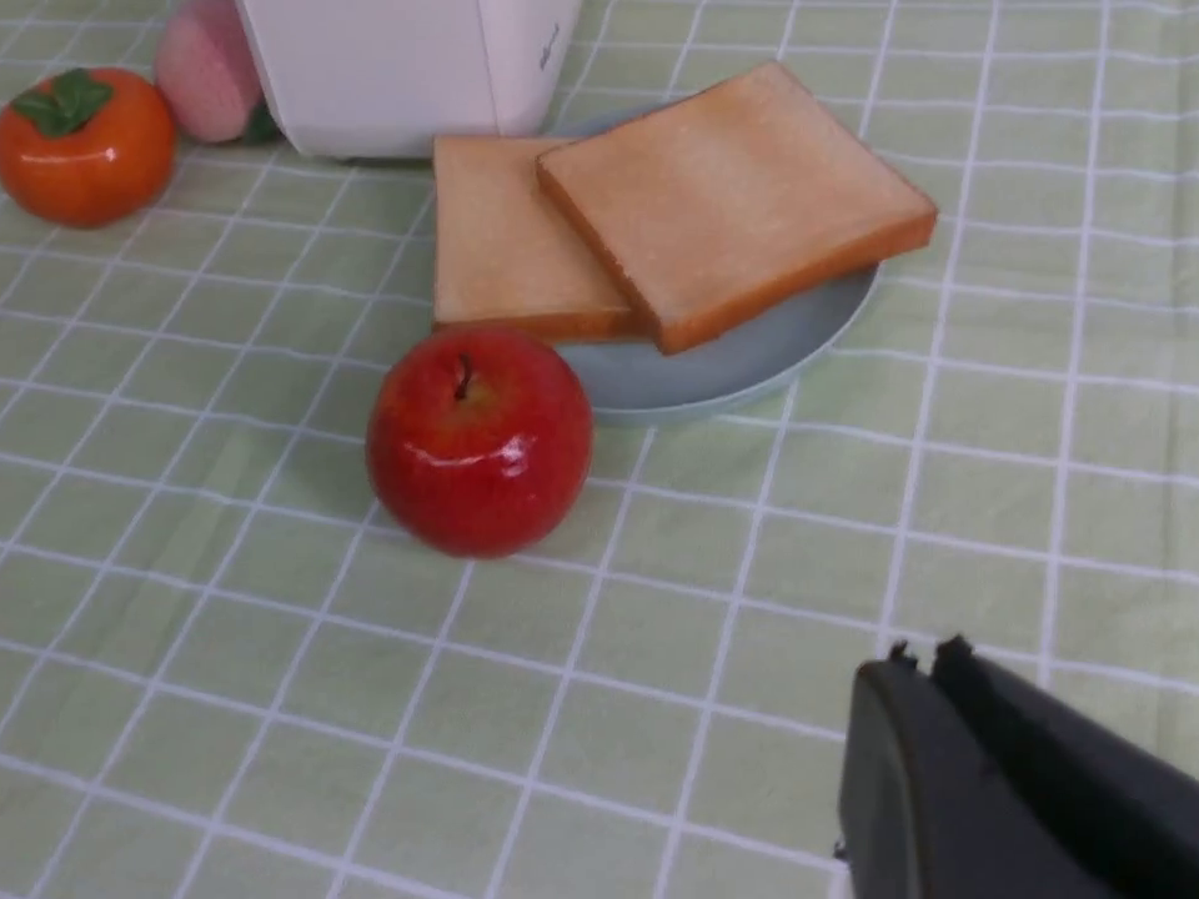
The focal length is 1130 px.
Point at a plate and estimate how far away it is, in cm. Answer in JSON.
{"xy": [647, 388], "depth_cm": 45.4}
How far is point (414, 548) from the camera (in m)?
0.432
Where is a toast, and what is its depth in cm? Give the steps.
Pixel: (731, 201)
Edges: (598, 259), (862, 143)
Span in the image = sqrt((862 - 598)^2 + (259 - 143)^2) = 288 px
Physical span ≈ 11.9 cm
Distance from the camera = focal length * physical span / span in the image = 1130 * 11.9 / 288 = 46.7 cm
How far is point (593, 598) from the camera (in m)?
0.403
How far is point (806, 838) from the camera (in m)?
0.339
